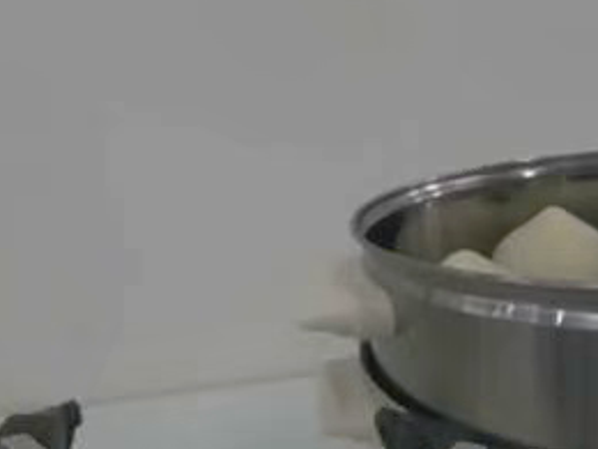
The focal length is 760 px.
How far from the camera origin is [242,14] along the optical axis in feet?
2.221

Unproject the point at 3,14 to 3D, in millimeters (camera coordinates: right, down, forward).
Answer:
(-263, -186, 647)

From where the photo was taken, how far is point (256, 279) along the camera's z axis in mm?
732

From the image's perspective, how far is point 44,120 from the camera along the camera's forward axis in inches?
26.43

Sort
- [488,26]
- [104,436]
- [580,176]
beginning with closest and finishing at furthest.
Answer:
1. [580,176]
2. [104,436]
3. [488,26]

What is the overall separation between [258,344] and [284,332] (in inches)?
1.08

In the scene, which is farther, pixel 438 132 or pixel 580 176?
pixel 438 132

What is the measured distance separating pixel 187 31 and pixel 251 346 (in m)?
0.306

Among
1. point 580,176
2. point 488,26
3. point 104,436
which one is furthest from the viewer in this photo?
point 488,26

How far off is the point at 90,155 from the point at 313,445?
32.4cm

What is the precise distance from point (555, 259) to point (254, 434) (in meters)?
0.308

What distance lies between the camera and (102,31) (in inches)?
26.07

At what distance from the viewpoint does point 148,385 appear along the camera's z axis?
2.421ft

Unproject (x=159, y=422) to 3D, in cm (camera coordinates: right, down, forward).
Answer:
(-12.9, 18.1, 68.2)

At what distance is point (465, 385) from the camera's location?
32.3 cm

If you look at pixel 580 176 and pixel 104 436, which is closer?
pixel 580 176

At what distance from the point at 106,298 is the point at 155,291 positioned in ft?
0.155

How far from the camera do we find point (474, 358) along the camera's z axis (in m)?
0.317

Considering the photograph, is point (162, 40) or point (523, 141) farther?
point (523, 141)

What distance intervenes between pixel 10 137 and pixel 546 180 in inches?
17.89

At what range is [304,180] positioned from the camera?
2.354ft

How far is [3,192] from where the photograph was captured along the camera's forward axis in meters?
0.680

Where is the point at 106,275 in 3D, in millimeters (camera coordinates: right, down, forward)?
(-186, 49, 711)
